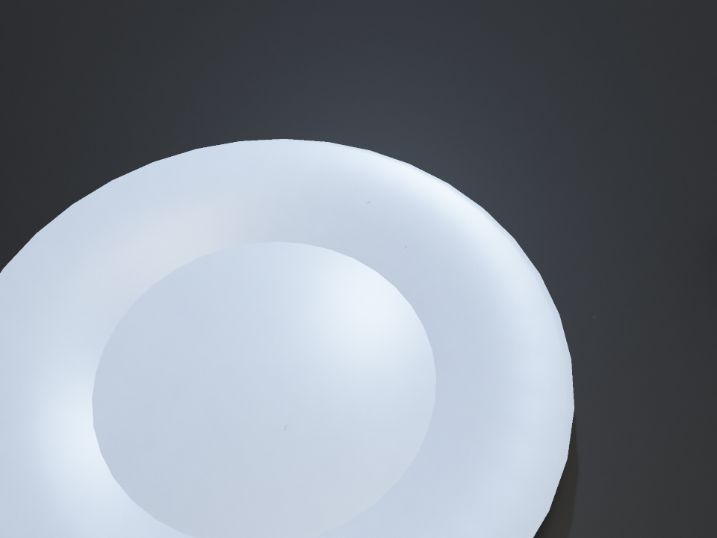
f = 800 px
Query: What's the distance to the plate at (x=278, y=357) from the camera position? Give it in centimeters. Leave out the unit.
Result: 32
Query: Estimate how far from the lens point (x=426, y=111) is. Give it in centimeters. Leave out the unit.
Result: 41
Query: Looking at this photo, what's the depth of point (x=267, y=27)? Give it in centimeters. Leave out the unit.
Result: 45
